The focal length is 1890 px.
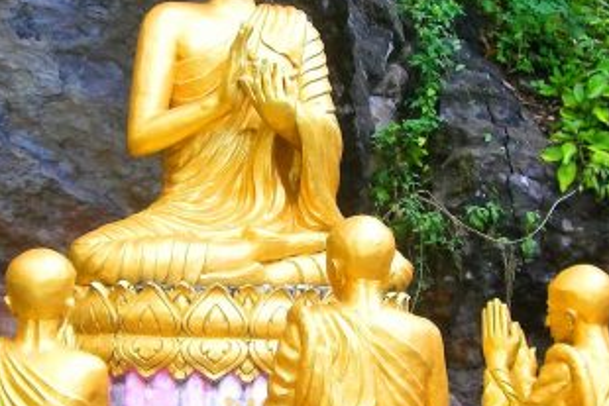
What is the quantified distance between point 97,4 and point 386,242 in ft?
14.7

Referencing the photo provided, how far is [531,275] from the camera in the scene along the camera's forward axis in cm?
976

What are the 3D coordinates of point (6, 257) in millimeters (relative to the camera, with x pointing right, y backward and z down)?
(-1539, -9705, 284)

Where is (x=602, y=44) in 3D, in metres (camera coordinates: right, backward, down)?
(1.70, -10.93, -0.91)

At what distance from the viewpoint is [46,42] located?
988 cm

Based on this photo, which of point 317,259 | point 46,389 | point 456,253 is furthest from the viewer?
point 456,253

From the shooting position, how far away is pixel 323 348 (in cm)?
576

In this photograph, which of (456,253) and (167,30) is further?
(456,253)

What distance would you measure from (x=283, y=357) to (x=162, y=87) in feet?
7.12

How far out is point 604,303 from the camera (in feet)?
21.5

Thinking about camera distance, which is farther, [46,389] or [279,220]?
[279,220]

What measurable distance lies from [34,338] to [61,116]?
4.03 metres

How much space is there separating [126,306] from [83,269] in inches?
10.6

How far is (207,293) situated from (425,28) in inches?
153

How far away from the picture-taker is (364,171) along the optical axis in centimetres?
997

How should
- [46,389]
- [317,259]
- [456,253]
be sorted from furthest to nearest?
[456,253] > [317,259] > [46,389]

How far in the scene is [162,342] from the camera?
6.90 m

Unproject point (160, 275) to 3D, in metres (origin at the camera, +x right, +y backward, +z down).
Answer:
(-0.53, -6.97, 0.27)

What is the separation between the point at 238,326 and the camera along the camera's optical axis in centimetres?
691

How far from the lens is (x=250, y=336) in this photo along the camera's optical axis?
6.93 m

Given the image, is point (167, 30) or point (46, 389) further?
point (167, 30)

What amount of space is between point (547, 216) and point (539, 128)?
0.68 meters

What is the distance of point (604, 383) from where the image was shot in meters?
6.40
